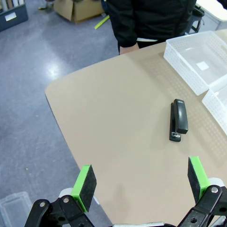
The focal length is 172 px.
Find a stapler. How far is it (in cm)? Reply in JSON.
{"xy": [179, 119], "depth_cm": 42.7}
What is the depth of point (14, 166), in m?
1.135
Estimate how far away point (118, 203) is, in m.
0.369
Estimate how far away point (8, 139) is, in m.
1.224
